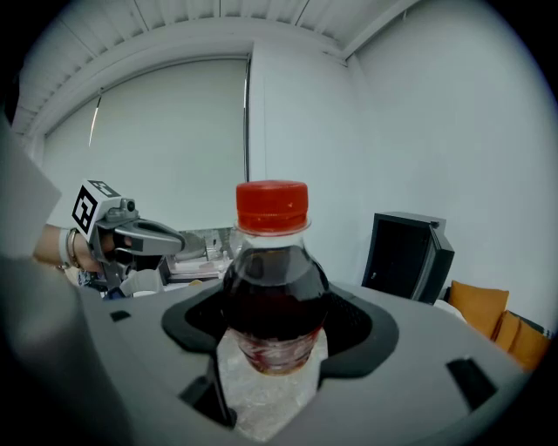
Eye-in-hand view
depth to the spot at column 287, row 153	86.9 centimetres.
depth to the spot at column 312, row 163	92.5 centimetres.
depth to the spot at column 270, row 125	80.9 centimetres.
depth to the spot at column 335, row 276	113.6 centimetres.
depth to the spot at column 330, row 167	96.6 centimetres.
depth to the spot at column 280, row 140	84.3 centimetres.
